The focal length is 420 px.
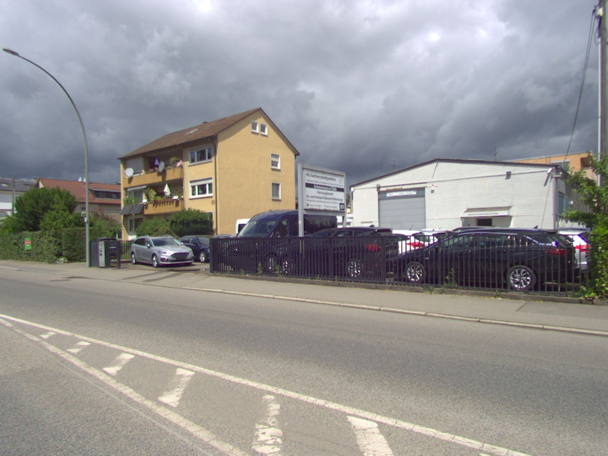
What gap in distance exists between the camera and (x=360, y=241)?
39.1 ft

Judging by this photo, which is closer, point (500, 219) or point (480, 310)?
point (480, 310)

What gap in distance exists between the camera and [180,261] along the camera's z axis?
65.9 feet

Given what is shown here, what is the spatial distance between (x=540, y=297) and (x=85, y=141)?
2130cm

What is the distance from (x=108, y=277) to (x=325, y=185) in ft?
32.4

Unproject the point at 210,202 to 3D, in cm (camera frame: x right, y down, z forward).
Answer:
(-757, -195, 3414)

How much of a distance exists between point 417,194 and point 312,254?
2177 centimetres

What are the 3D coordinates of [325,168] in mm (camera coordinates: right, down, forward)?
(740, -2006, 14768)

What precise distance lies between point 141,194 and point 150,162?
10.2 feet

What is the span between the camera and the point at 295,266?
13.2 metres

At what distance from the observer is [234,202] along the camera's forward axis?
34787mm

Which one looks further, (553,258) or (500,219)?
(500,219)

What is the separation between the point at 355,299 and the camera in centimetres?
1002

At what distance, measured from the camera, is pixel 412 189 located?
32833 millimetres

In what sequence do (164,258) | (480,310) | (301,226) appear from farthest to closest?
(164,258) → (301,226) → (480,310)

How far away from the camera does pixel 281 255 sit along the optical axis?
1356 cm

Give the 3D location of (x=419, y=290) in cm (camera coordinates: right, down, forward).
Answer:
(287, 152, 1053)

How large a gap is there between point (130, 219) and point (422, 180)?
91.6 feet

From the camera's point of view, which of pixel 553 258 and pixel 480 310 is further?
pixel 553 258

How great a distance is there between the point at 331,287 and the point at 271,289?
1.74 meters

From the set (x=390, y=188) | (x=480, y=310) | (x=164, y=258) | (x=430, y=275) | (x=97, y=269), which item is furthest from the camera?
(x=390, y=188)

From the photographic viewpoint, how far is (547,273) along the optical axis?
953cm

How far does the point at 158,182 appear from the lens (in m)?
38.0
